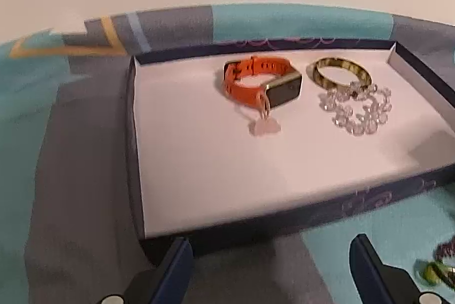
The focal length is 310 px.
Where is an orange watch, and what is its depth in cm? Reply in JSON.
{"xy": [280, 91], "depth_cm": 24.0}
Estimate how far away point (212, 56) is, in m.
0.269
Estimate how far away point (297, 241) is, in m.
0.173
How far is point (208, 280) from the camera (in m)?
0.150
